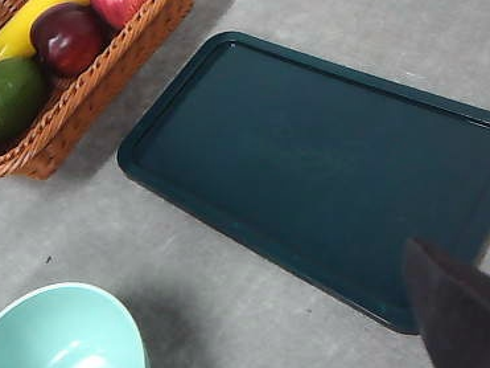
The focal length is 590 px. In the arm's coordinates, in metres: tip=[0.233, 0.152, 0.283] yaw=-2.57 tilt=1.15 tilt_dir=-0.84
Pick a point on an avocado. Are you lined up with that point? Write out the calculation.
Avocado: at (4, 101)
Where the gripper would land if lowered vertically: below the image
Gap right in the image ≈ -0.222 m
Gap up in the image ≈ 0.280 m
Image right, in the arm's axes = (cos(yaw), sin(yaw)) = (cos(-2.57), sin(-2.57)) = (-0.841, -0.541)
Image up, in the arm's axes = (-sin(yaw), cos(yaw)) = (0.541, -0.841)
Move = gap right × image right + gap up × image up = -0.222 × (-0.841, -0.541) + 0.280 × (0.541, -0.841) = (0.338, -0.115) m
Target = tip + move = (0.233, 0.152) + (0.338, -0.115) = (0.571, 0.037) m
Length of the move = √(0.338² + (-0.115)²) = 0.357 m
Lined up (within 0.02 m)? 0.357 ≥ 0.02, so no
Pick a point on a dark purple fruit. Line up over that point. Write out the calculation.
Dark purple fruit: at (65, 36)
Where the gripper would land if lowered vertically: below the image
Gap right in the image ≈ -0.171 m
Gap up in the image ≈ 0.336 m
Image right, in the arm's axes = (cos(yaw), sin(yaw)) = (cos(-2.57), sin(-2.57)) = (-0.841, -0.541)
Image up, in the arm's axes = (-sin(yaw), cos(yaw)) = (0.541, -0.841)
Move = gap right × image right + gap up × image up = -0.171 × (-0.841, -0.541) + 0.336 × (0.541, -0.841) = (0.326, -0.190) m
Target = tip + move = (0.233, 0.152) + (0.326, -0.190) = (0.559, -0.038) m
Length of the move = √(0.326² + (-0.190)²) = 0.377 m
Lined up before the move (within 0.02 m)? 0.377 ≥ 0.02, so no
